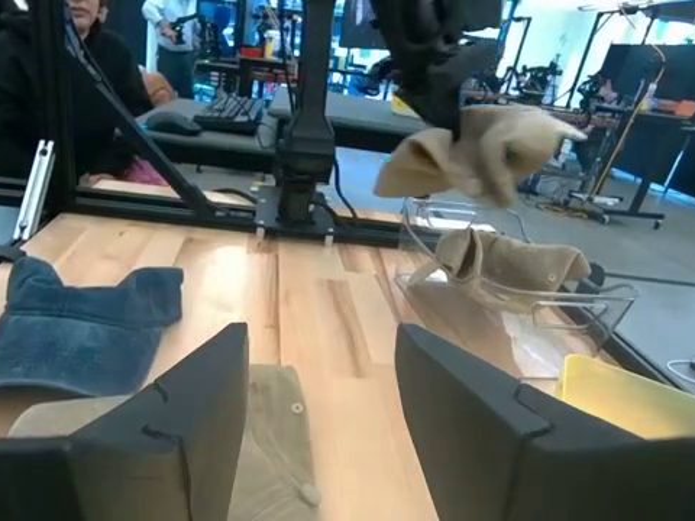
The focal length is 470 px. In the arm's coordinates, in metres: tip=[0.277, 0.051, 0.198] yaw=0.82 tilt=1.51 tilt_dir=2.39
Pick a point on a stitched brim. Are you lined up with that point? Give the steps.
Stitched brim: at (73, 355)
Spot straight below the gripper: below the picture
Gap right in the picture ≈ -0.163 m
Gap up in the picture ≈ 0.225 m
Picture right, in the arm's axes = (cos(yaw), sin(yaw)) = (cos(0.82), sin(0.82)) = (0.682, 0.731)
Picture up, in the arm's axes = (-sin(yaw), cos(yaw)) = (-0.731, 0.682)
Move = gap right · picture right + gap up · picture up = -0.163 · (0.682, 0.731) + 0.225 · (-0.731, 0.682) = (-0.276, 0.034) m
Goal = tip + move = (0.277, 0.051) + (-0.276, 0.034) = (0.001, 0.085) m
Distance to move = √((-0.276)² + 0.034²) = 0.278 m
Lined up (within 0.02 m)? 0.278 ≥ 0.02, so no
